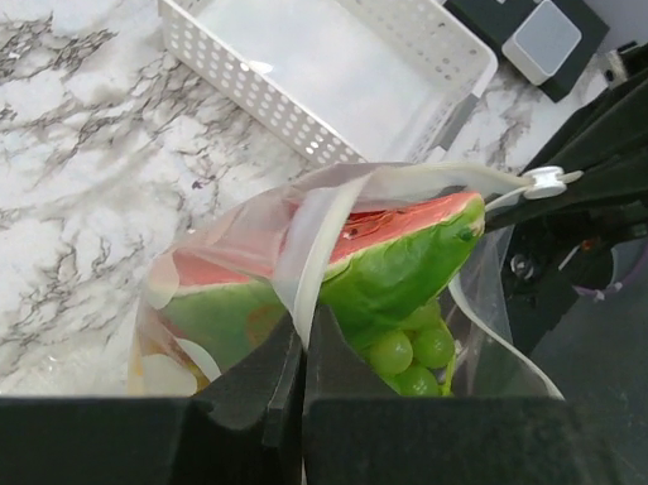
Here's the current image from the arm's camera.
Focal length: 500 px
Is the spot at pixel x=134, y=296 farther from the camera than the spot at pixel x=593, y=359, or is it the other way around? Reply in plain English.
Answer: The spot at pixel x=593, y=359, it's more distant.
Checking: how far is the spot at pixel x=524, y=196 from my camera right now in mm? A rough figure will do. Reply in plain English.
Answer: That's 213 mm.
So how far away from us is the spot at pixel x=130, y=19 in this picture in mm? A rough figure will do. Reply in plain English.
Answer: Roughly 494 mm.
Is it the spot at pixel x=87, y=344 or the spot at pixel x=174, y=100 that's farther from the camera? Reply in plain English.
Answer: It would be the spot at pixel x=174, y=100.
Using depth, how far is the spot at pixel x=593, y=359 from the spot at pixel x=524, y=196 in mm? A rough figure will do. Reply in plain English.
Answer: Approximately 458 mm.
